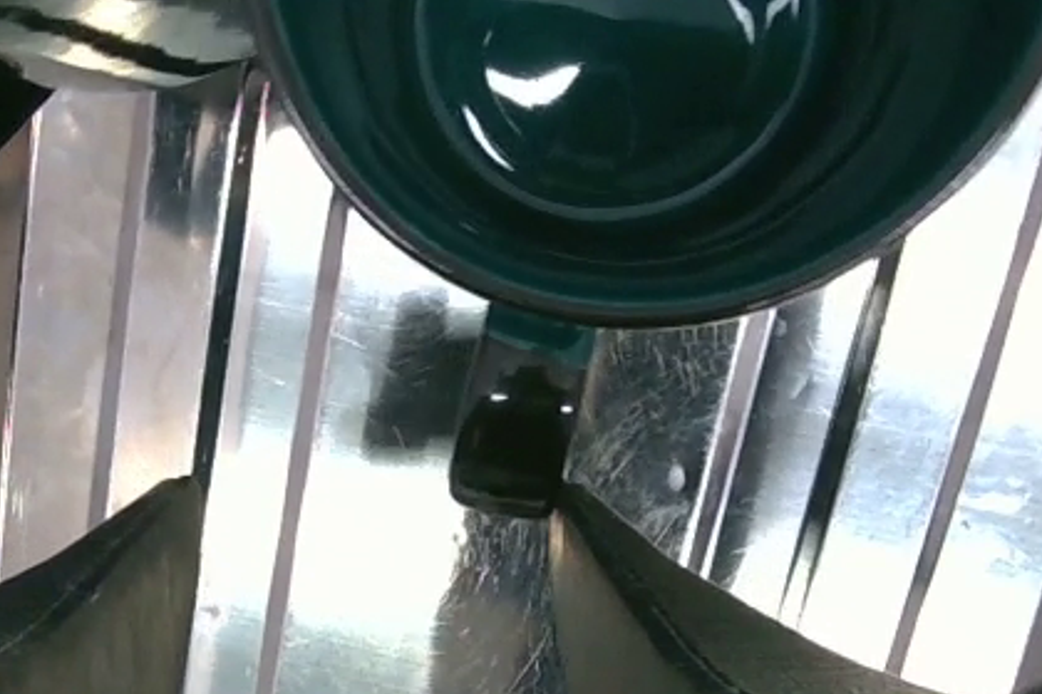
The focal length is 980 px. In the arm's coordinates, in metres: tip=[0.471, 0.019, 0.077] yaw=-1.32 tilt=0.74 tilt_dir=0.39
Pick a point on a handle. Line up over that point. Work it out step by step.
Handle: at (527, 375)
Where the gripper would land: (419, 432)
Offset right in the picture ≈ 0.023 m
Offset up in the picture ≈ 0.020 m
Picture right, in the arm's axes = (cos(yaw), sin(yaw)) = (cos(-1.32), sin(-1.32)) = (0.248, -0.969)
Picture up, in the arm's axes = (-sin(yaw), cos(yaw)) = (0.969, 0.248)
Move = offset right × picture right + offset up × picture up = 0.023 × (0.248, -0.969) + 0.020 × (0.969, 0.248) = (0.025, -0.017) m
Target = tip + move = (0.471, 0.019) + (0.025, -0.017) = (0.496, 0.002) m
Length of the move = √(0.025² + (-0.017)²) = 0.030 m
Already lined up (within 0.02 m)? 0.030 ≥ 0.02, so no
